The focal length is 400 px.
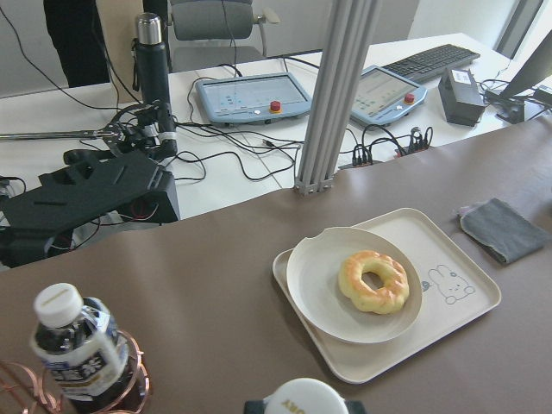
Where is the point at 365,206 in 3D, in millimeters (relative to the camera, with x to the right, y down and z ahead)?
(162, -5, 731)

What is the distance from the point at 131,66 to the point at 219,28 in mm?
1255

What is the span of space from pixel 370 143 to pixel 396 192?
1.055 ft

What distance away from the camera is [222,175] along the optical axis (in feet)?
3.001

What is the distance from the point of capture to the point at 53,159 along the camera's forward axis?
0.887 m

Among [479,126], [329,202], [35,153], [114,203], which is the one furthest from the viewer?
[479,126]

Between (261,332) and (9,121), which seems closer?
(261,332)

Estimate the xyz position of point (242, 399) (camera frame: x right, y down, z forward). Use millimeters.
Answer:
(-40, 225, 474)

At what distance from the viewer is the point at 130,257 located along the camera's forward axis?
0.601m

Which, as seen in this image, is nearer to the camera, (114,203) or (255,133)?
(114,203)

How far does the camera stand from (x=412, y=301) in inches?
22.58

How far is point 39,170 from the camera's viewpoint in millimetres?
860

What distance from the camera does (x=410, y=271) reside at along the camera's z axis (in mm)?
605

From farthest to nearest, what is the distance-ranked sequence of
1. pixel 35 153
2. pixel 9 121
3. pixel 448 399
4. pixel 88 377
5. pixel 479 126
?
1. pixel 479 126
2. pixel 9 121
3. pixel 35 153
4. pixel 448 399
5. pixel 88 377

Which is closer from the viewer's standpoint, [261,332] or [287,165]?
[261,332]

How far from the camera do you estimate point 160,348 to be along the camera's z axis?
0.507 meters

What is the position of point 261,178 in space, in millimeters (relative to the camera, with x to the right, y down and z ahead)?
(-34, -72, 920)

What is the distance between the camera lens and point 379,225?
2.288 feet

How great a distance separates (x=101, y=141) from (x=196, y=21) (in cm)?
140.5

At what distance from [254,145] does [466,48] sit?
1048 mm

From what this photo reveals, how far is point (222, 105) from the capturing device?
1069 mm

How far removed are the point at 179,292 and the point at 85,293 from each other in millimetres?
127

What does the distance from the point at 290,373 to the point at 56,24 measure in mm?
1327
